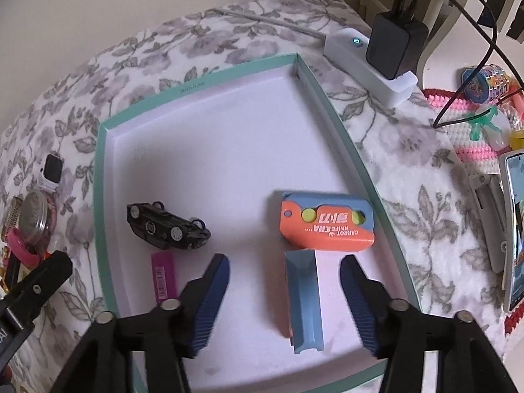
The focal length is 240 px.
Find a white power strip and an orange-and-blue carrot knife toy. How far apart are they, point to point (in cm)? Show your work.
White power strip: pixel (367, 72), depth ≈ 22.0 cm
Orange-and-blue carrot knife toy: pixel (326, 229), depth ≈ 16.4 cm
Difference across the image ≈ 16.7 cm
Depth difference = 22.0 − 16.4 = 5.6 cm
Distance = √(difference across the image² + depth difference²) = √(16.7² + 5.6²) = 17.6 cm
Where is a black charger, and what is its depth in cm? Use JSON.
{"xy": [396, 39], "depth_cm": 16.1}
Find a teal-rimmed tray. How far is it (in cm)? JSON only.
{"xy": [98, 171], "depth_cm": 18.2}
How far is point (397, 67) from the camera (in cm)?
18.6
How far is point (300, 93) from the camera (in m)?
0.233
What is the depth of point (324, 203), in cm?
17.3
